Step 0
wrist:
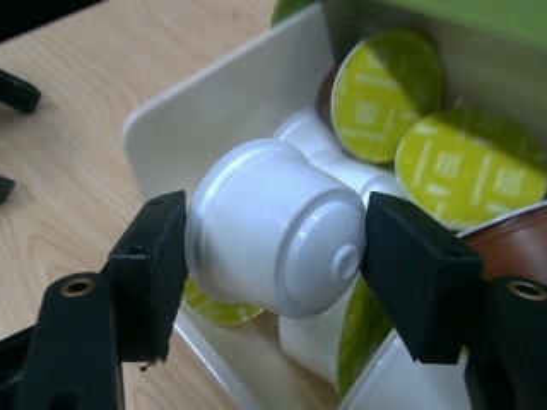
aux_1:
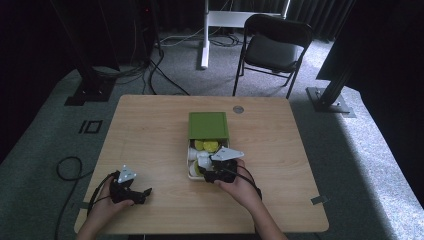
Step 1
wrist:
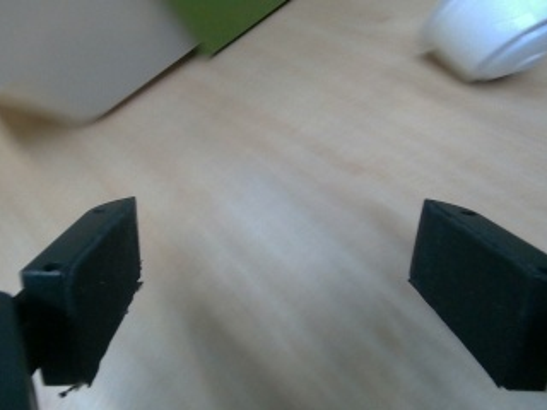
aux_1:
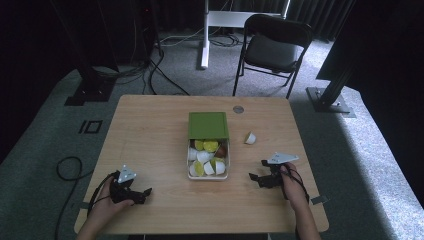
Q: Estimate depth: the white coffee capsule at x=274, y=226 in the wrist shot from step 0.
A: 84 millimetres
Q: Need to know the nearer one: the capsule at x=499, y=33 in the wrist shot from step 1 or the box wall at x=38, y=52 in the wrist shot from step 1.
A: the box wall
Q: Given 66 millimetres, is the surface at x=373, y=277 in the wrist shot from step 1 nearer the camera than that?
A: no
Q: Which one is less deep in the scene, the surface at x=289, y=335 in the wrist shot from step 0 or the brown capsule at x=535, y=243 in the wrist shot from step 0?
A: the brown capsule at x=535, y=243 in the wrist shot from step 0
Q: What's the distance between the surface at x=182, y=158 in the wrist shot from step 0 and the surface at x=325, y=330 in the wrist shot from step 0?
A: 82 millimetres
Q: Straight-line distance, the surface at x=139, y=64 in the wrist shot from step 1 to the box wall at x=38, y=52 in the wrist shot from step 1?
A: 44 millimetres
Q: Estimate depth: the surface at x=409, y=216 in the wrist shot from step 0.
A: 87 millimetres
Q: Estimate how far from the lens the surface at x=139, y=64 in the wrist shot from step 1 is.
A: 163 millimetres
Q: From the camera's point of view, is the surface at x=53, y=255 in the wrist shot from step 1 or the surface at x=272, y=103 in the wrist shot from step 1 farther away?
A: the surface at x=272, y=103 in the wrist shot from step 1
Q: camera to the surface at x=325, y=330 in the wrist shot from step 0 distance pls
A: 135 millimetres
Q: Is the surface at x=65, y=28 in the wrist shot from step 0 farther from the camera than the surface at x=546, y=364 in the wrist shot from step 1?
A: yes
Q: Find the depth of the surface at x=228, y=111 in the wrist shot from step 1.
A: 169 millimetres
